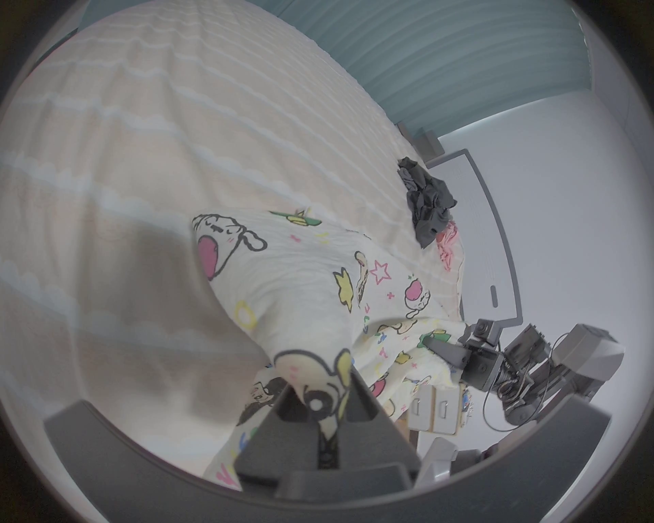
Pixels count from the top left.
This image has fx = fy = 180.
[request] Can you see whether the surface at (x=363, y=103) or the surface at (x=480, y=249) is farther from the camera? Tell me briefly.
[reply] My answer is the surface at (x=480, y=249).
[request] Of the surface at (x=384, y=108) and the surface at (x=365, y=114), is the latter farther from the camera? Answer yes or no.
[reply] no
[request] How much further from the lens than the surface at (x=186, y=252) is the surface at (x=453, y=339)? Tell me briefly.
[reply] 7.5 centimeters behind.
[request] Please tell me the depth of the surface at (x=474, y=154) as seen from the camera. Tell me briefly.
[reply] 111.3 centimeters.
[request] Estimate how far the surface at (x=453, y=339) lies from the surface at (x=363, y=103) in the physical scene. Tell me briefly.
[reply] Roughly 88.9 centimeters.
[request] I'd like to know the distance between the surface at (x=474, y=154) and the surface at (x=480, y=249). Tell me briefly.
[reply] I get 88.6 centimeters.
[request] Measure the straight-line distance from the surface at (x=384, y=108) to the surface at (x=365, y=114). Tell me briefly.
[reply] Just about 104.1 centimeters.
